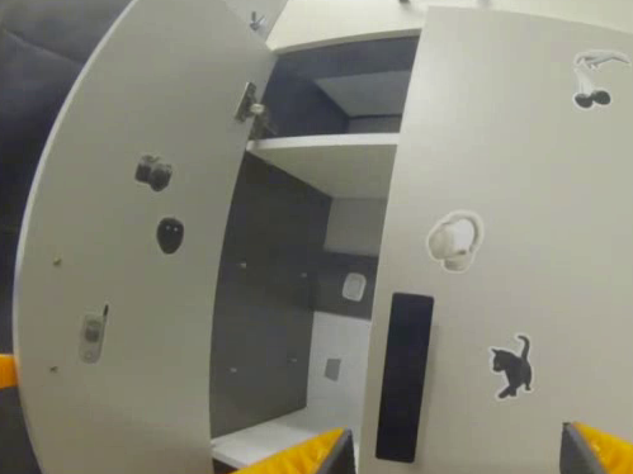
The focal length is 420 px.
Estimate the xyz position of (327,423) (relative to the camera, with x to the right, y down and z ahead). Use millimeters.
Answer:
(0, 348, 614)

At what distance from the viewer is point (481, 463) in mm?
249

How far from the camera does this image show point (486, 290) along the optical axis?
0.904ft

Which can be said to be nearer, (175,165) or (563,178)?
(563,178)

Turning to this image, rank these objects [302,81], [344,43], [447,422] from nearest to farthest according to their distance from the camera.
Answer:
[447,422] → [344,43] → [302,81]

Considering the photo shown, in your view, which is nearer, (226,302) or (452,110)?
(452,110)

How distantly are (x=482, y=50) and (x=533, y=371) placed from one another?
32.0cm

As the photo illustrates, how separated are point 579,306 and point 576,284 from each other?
1.9cm

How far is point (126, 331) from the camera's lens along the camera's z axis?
1.105 ft

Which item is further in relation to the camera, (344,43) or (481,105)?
(344,43)

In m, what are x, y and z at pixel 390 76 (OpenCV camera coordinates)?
(0.088, -0.255, 0.523)

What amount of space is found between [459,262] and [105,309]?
0.983ft

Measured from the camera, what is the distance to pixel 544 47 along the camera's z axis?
0.29 meters

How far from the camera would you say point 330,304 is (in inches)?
27.14

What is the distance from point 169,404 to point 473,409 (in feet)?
1.00

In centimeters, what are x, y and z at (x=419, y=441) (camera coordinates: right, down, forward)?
(6.9, 18.0, 27.0)

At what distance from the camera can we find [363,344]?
658 millimetres

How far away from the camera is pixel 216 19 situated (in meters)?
0.38

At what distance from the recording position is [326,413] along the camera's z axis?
2.155 feet

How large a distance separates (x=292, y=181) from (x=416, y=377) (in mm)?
405

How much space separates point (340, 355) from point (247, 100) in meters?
0.48

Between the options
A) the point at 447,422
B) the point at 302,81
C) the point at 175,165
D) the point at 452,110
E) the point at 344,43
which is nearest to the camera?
the point at 447,422

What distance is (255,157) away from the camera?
51.9 cm
